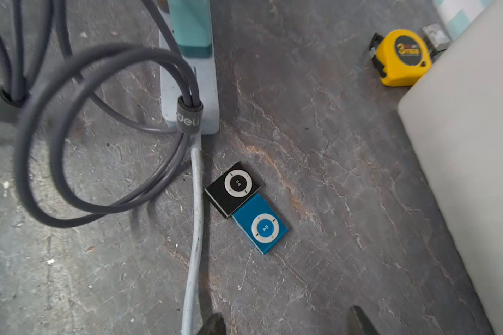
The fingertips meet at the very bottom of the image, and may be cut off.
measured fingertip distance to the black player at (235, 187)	5 inches
